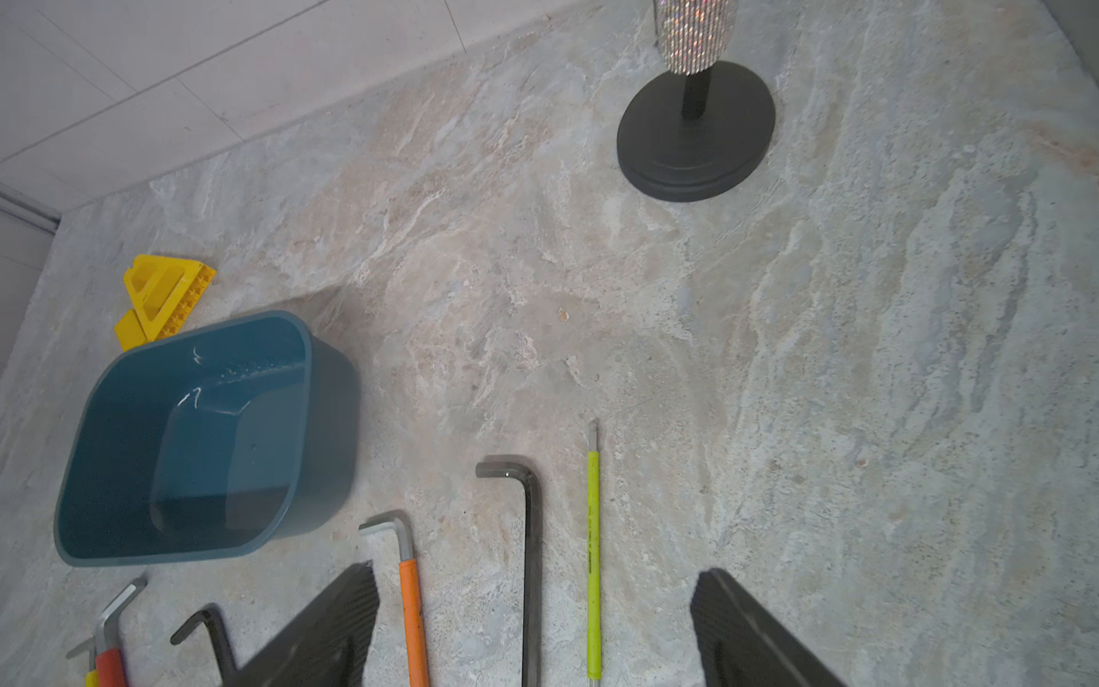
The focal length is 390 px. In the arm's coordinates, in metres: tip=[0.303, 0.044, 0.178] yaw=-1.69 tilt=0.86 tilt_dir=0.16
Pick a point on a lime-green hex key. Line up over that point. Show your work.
Lime-green hex key: pixel (593, 427)
Spot straight below the gripper: (616, 541)
Gap right in the image ≈ -0.011 m
Gap up in the image ≈ 0.068 m
Image right, in the arm's axes = (cos(yaw), sin(yaw)) = (cos(-1.69), sin(-1.69)) = (-0.119, -0.993)
Image up, in the arm's axes = (-sin(yaw), cos(yaw)) = (0.993, -0.119)
Move = gap right × image right + gap up × image up = -0.011 × (-0.119, -0.993) + 0.068 × (0.993, -0.119) = (0.069, 0.003) m
Goal = tip + move = (0.303, 0.044) + (0.069, 0.003) = (0.372, 0.047) m
Length of the move = √(0.069² + 0.003²) = 0.069 m
Lined up to begin with (within 0.02 m)? 0.069 ≥ 0.02, so no
